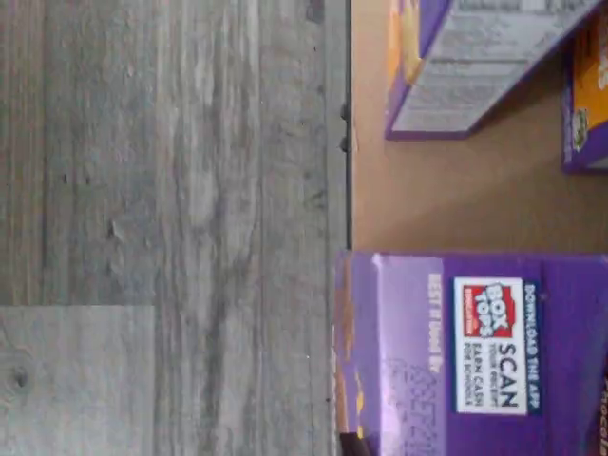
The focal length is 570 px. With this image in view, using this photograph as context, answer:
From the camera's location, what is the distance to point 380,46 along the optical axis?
34.3 cm

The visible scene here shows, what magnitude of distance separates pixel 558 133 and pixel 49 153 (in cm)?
34.1

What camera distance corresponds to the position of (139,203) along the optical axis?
411mm

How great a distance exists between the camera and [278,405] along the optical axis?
1.324 ft

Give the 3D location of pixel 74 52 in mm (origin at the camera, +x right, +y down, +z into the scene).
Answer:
(-172, -134, 417)

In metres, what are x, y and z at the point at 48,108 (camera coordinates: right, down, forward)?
(-0.189, -0.093, 0.415)

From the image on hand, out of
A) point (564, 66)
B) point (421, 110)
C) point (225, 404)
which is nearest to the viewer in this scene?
point (421, 110)

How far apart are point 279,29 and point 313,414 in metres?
0.275

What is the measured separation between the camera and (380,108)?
1.121 ft

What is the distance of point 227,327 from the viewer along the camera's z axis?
1.333 feet

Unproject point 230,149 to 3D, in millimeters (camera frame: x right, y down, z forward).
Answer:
(-59, -64, 412)

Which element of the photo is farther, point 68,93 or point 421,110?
point 68,93

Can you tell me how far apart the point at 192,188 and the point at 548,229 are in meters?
0.238

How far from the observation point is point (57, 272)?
41.0 centimetres

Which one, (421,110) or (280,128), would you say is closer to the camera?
(421,110)

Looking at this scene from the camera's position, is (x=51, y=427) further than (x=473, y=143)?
Yes

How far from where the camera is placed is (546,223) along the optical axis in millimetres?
336

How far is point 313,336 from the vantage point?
406 mm

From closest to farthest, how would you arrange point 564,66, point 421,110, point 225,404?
point 421,110 < point 564,66 < point 225,404

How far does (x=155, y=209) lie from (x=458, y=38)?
27.6 centimetres

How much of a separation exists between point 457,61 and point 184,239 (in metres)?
0.254

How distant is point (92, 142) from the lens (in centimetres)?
41.4

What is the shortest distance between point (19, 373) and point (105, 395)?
0.208 ft
